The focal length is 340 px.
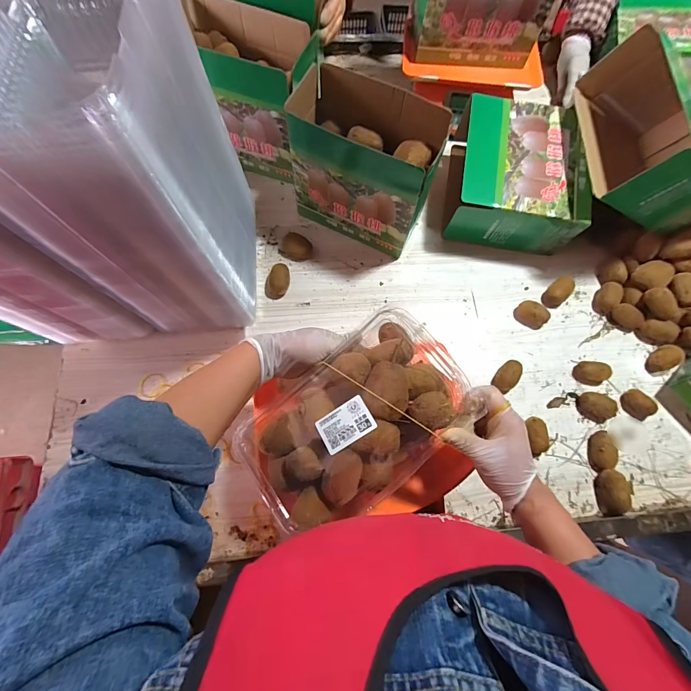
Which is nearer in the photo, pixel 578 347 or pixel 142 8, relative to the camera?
pixel 142 8

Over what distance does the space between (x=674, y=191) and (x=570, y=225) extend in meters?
0.154

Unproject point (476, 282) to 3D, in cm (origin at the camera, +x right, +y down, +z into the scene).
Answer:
(27.1, -13.0, 70.9)

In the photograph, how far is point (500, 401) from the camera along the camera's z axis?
1.226 ft

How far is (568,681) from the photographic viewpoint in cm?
16.8

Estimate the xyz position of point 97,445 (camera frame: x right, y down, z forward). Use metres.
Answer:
(-0.191, 0.077, 0.265)

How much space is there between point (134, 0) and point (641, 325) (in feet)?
2.906

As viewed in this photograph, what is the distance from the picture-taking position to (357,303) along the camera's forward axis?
677 mm

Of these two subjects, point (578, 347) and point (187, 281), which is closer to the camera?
point (187, 281)

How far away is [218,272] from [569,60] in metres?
1.000

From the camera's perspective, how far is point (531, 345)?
0.671m

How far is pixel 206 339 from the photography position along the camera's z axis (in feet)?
2.117

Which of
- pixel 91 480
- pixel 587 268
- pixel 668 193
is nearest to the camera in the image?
pixel 91 480

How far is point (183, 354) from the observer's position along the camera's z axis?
63.7 cm

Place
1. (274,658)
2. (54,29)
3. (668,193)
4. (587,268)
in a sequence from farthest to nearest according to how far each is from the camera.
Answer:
(587,268) → (668,193) → (54,29) → (274,658)

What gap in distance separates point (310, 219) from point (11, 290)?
49.6cm

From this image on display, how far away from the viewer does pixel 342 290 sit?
2.250ft

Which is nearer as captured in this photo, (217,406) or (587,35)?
(217,406)

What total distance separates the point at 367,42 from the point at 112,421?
106.2 centimetres

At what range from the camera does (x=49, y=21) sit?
14.16 inches

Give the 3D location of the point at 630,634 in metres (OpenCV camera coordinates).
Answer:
(0.192, 0.194, 0.232)

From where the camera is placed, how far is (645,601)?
0.302 metres

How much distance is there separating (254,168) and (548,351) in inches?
27.95
